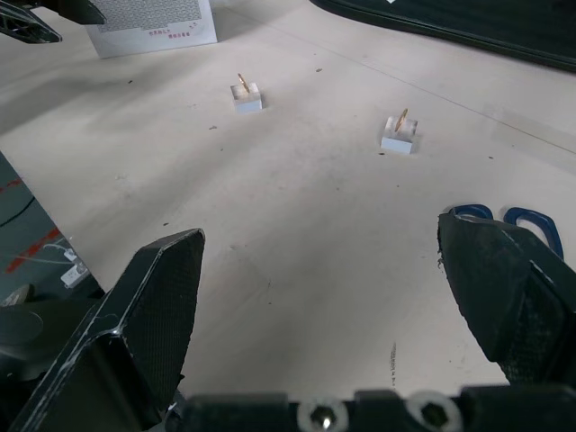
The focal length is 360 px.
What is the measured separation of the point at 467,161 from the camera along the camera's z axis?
1.099 ft

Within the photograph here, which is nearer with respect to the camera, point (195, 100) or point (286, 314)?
point (286, 314)

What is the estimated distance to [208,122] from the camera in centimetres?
38.0

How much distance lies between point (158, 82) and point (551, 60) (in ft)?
1.523

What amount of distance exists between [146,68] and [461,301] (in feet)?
1.556

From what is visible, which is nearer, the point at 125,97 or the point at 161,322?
the point at 161,322

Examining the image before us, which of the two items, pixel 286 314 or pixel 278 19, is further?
pixel 278 19

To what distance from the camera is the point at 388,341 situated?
0.763 feet

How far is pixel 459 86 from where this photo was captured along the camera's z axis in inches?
16.03

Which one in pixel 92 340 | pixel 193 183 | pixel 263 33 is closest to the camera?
pixel 92 340

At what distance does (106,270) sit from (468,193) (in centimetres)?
31.0

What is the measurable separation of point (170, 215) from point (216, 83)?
200 millimetres

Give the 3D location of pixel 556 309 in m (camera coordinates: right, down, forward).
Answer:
(0.047, 0.017, 0.061)

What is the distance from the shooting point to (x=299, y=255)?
0.905 feet

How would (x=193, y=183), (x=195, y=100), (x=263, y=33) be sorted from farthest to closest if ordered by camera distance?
(x=263, y=33) > (x=195, y=100) > (x=193, y=183)

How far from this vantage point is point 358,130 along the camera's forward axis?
36.6 centimetres

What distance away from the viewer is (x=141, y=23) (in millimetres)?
449

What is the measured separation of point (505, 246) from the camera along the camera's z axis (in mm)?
73

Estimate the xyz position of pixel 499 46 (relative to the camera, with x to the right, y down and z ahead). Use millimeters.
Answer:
(263, -205, 430)

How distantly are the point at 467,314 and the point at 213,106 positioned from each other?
1.197ft

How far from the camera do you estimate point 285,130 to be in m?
0.369

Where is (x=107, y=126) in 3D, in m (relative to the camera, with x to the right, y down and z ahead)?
(-0.192, -0.096, 0.384)

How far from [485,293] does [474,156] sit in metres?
0.304
